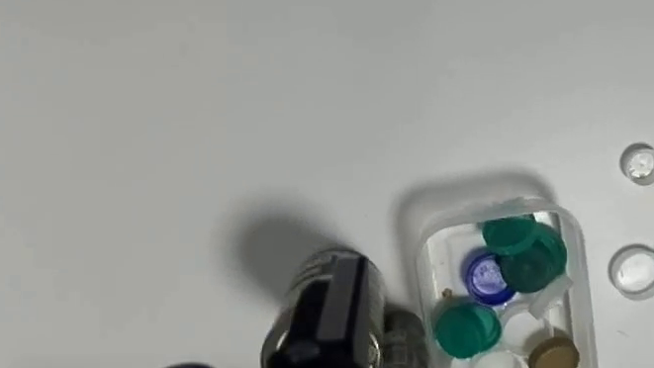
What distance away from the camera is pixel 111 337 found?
0.548 meters

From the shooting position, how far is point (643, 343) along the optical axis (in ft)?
1.649

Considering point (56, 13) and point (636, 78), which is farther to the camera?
point (56, 13)

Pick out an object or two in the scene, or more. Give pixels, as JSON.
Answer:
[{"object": "clear plastic container", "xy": [583, 312]}]

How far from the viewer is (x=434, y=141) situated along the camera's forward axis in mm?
482

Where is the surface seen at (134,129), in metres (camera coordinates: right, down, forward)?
(-0.134, -0.038, 0.504)

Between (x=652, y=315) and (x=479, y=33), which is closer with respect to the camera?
(x=479, y=33)

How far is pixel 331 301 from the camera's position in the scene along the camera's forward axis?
137mm

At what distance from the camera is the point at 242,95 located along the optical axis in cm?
49.0

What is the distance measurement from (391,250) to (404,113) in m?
0.104

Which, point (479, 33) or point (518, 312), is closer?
point (479, 33)

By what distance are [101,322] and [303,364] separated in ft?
1.542

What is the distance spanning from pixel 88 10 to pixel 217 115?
0.352 ft

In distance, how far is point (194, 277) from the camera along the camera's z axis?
52.8 cm

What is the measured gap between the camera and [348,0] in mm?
466

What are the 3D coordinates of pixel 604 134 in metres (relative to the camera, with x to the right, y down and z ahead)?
(0.199, -0.036, 0.467)

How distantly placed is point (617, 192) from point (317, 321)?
1.343ft

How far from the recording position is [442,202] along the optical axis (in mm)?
492
